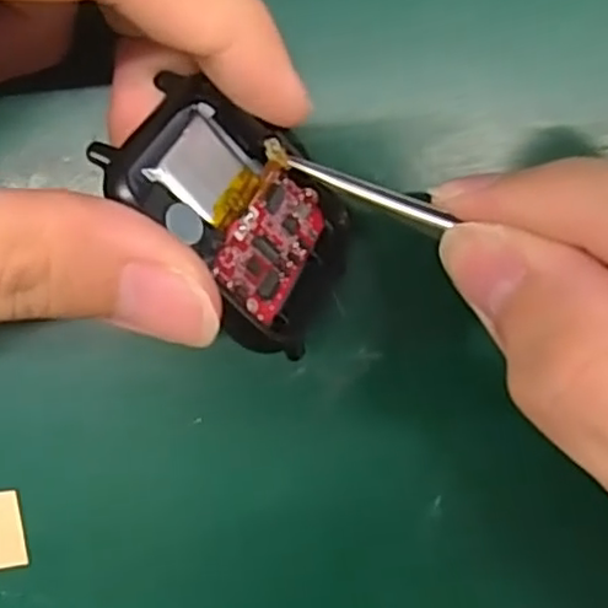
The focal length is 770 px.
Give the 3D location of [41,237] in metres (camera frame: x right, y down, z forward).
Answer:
(-0.038, -0.009, 0.106)

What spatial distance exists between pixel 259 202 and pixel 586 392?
0.06 metres

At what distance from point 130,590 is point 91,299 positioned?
0.07m

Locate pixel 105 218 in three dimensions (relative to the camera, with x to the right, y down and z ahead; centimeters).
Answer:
(-2.9, -1.3, 11.0)

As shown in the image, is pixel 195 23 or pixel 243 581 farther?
pixel 243 581

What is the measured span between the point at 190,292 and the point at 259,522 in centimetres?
6.3

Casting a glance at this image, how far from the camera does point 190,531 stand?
0.513 ft

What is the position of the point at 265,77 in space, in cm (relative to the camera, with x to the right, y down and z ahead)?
(-0.7, -3.6, 12.5)

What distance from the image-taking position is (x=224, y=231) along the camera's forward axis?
0.13 m

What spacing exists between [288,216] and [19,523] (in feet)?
0.27

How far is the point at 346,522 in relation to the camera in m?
0.16

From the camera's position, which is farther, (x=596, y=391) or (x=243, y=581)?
(x=243, y=581)

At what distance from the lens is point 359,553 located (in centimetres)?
15.8

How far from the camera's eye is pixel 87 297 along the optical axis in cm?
11.3

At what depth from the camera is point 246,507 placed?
0.16m

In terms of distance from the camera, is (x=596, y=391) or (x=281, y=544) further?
(x=281, y=544)

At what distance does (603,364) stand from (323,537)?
71 mm

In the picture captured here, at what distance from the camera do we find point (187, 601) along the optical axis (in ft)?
0.51

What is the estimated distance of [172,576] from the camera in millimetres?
156

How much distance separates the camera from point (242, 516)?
156 mm

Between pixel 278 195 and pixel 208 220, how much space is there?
1.7 cm
